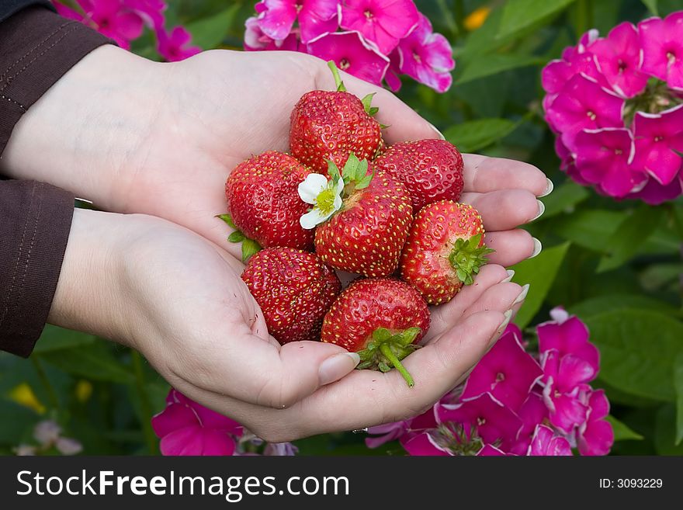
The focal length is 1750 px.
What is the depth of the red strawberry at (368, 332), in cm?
55.1
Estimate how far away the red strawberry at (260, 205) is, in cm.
58.3
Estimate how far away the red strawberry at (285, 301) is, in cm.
56.6
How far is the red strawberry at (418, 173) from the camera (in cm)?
58.5
